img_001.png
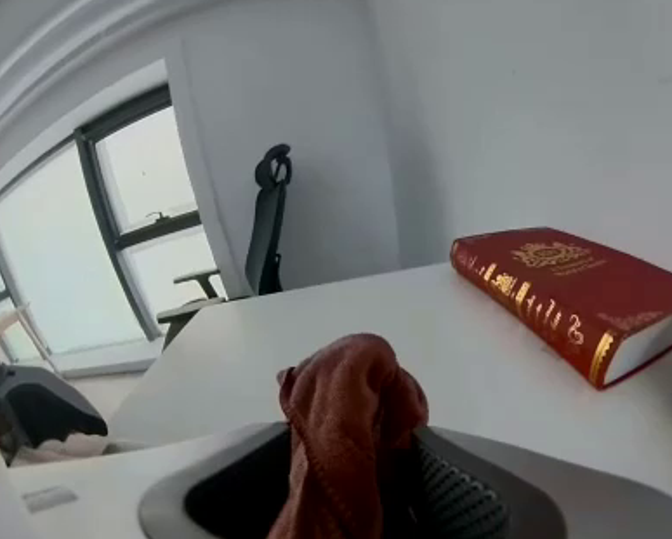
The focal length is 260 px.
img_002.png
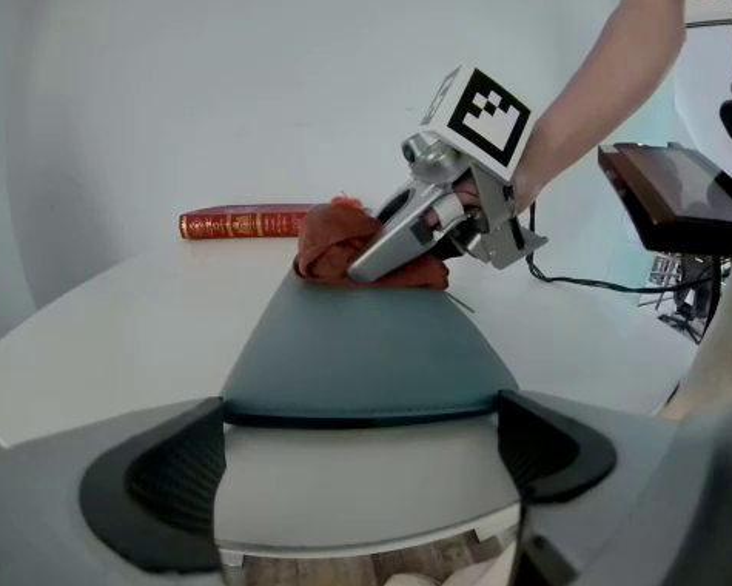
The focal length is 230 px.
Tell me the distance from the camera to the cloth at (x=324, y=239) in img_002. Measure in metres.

0.18 metres

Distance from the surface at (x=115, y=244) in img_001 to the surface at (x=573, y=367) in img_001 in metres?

2.36 metres

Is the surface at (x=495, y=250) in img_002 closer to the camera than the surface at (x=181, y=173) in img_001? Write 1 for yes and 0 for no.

1

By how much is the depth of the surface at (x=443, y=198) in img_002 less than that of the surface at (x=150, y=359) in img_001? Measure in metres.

1.45 metres

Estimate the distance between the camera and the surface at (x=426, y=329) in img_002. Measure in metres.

0.13 metres

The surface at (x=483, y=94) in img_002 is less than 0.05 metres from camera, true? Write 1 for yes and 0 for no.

0

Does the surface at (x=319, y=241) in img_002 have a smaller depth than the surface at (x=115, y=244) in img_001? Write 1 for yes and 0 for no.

1

